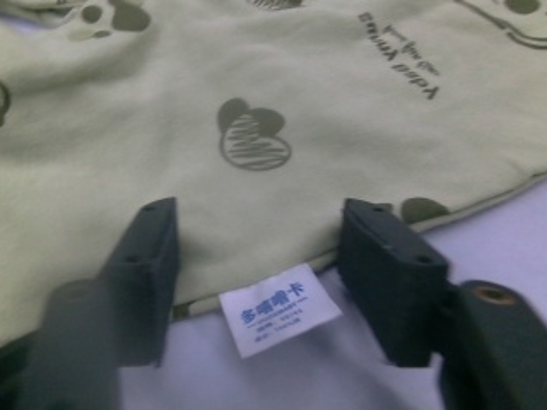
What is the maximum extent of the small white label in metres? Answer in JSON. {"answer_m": 0.023}
